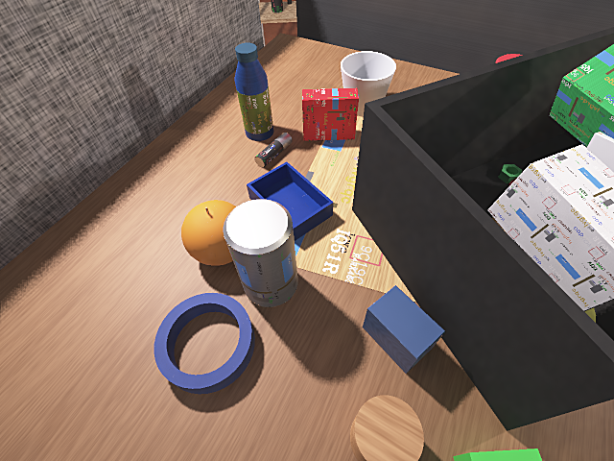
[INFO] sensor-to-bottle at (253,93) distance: 51.7 centimeters
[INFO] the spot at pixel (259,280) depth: 35.3 centimeters
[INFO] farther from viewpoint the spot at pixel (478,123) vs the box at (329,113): The box at (329,113)
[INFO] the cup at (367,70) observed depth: 62.1 centimeters
